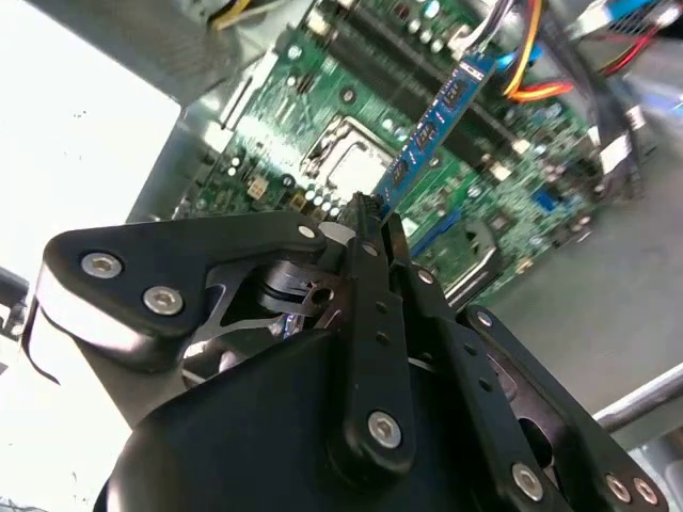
From where the camera stands, is the point at (351, 436) or the point at (310, 246) closer?
point at (351, 436)

From where the camera stands, is the point at (107, 351) or the point at (534, 316) closer?
point at (107, 351)

between the point at (438, 379) and the point at (349, 45) which is further from camera
point at (349, 45)

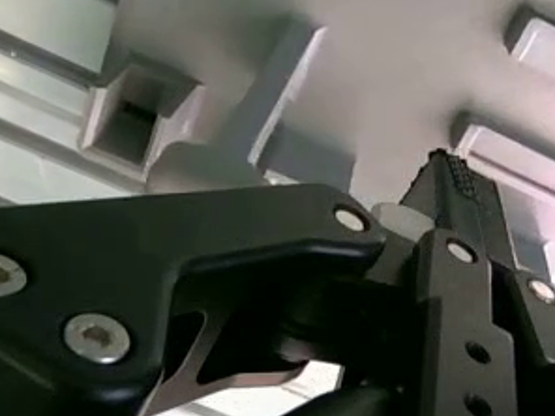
From where the camera stands, is the point at (255, 283) or the point at (310, 141) closer?
point at (255, 283)

From where the camera stands, is the point at (109, 182) or the point at (173, 334) closer?
point at (173, 334)

between the point at (109, 373) and the point at (265, 237) which is further from camera
point at (265, 237)

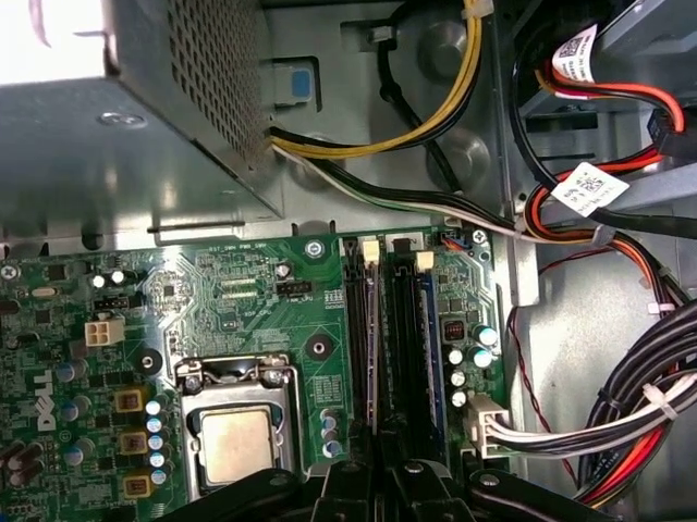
From where the camera stands, is the point at (671, 99) or the point at (662, 76) closer?
point at (671, 99)

From where the camera stands, is the point at (235, 393) or the point at (437, 123) closer?
point at (437, 123)

between the point at (369, 445) and the point at (431, 211) which is further from camera
point at (431, 211)

